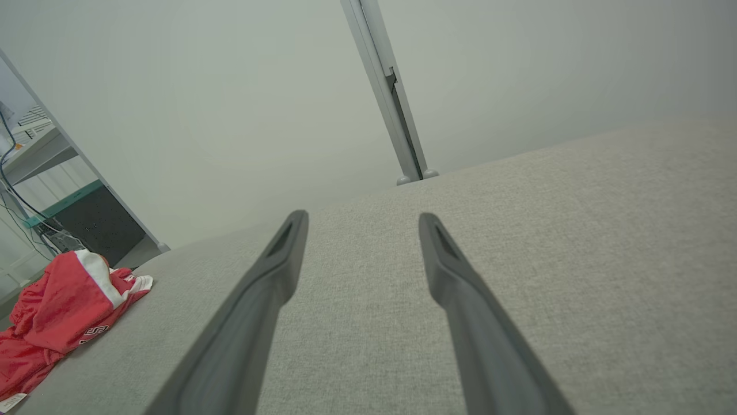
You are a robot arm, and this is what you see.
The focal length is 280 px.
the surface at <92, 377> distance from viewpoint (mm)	308
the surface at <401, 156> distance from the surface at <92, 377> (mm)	654
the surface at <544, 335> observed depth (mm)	175
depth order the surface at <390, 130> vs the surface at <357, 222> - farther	surface at <390, 130>
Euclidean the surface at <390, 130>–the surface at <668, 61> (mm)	553
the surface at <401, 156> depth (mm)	705
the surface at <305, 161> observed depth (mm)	755
